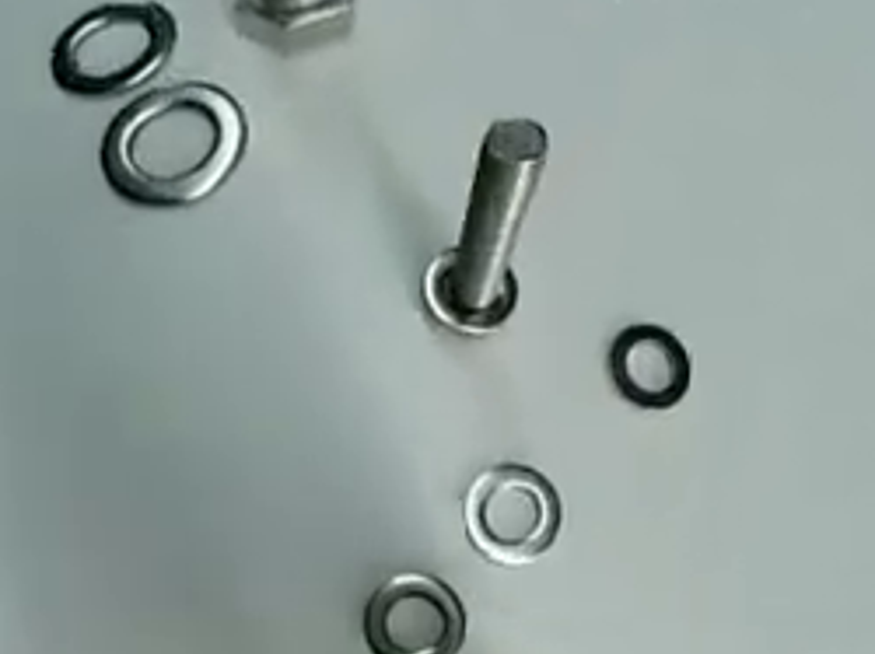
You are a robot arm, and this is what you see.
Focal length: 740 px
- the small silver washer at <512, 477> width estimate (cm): 1.9
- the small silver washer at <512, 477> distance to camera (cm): 14.3
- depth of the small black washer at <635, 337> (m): 0.151
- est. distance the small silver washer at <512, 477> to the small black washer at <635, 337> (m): 0.041
